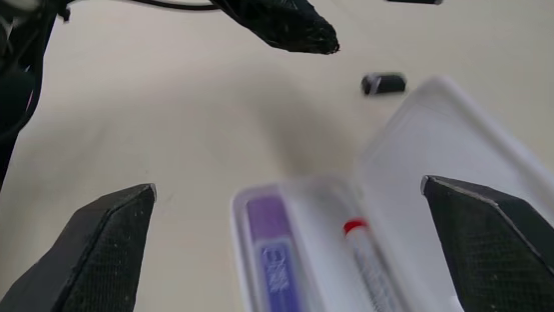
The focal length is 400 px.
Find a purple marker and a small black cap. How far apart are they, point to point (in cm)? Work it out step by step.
Purple marker: pixel (278, 287), depth ≈ 23.0 cm
Small black cap: pixel (383, 83), depth ≈ 35.6 cm
Offset across the image ≈ 17.5 cm
Depth offset = 35.6 - 23.0 = 12.6 cm
Distance = √(offset across the image² + depth offset²) = √(17.5² + 12.6²) = 21.6 cm
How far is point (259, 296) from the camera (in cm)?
22.7
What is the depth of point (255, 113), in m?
0.36
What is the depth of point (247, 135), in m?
0.33
